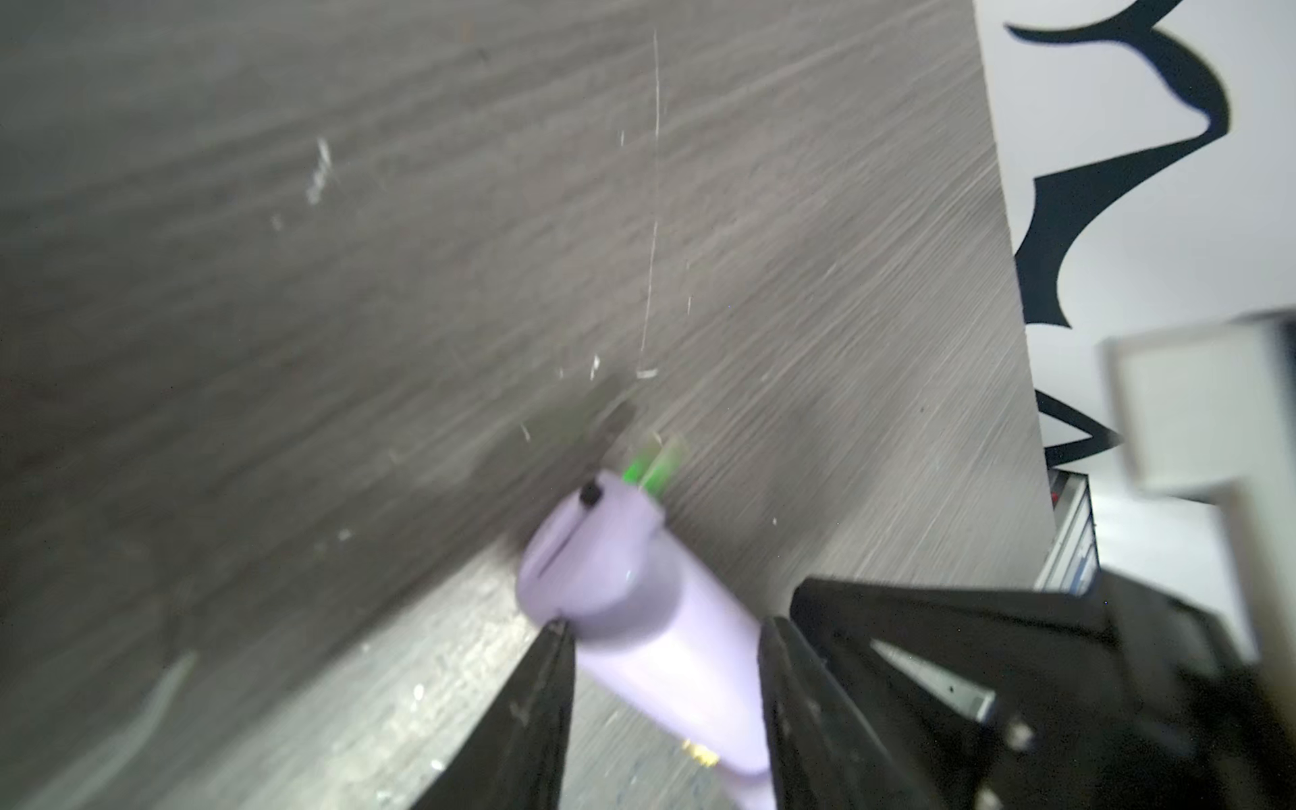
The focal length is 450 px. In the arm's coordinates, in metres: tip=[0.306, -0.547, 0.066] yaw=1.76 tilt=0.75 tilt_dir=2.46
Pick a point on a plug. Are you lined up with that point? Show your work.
Plug: pixel (657, 590)
Spot straight below the gripper: (648, 635)
Gap right in the picture: about 0.003 m
Gap up in the picture: about 0.007 m
Picture right, in the arm's axes = (cos(yaw), sin(yaw)) = (cos(1.76), sin(1.76)) = (-0.188, 0.982)
Picture up, in the arm's axes = (-sin(yaw), cos(yaw)) = (-0.982, -0.188)
Move = gap right * picture right + gap up * picture up = 0.003 * (-0.188, 0.982) + 0.007 * (-0.982, -0.188) = (-0.007, 0.002) m
Target = tip + move = (0.306, -0.547) + (-0.007, 0.002) = (0.299, -0.545) m
Length of the move = sqrt((-0.007)^2 + 0.002^2) = 0.007 m
Lined up (within 0.02 m)? 0.007 < 0.02, so yes
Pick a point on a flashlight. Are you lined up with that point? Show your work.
Flashlight: pixel (658, 631)
Spot straight below the gripper: (648, 635)
Gap right in the picture: about 0.002 m
Gap up in the picture: about 0.001 m
Picture right, in the arm's axes = (cos(yaw), sin(yaw)) = (cos(1.76), sin(1.76)) = (-0.188, 0.982)
Picture up, in the arm's axes = (-sin(yaw), cos(yaw)) = (-0.982, -0.188)
Move = gap right * picture right + gap up * picture up = 0.002 * (-0.188, 0.982) + 0.001 * (-0.982, -0.188) = (-0.001, 0.002) m
Target = tip + move = (0.306, -0.547) + (-0.001, 0.002) = (0.305, -0.545) m
Length of the move = sqrt((-0.001)^2 + 0.002^2) = 0.002 m
Lined up (within 0.02 m)? 0.002 < 0.02, so yes
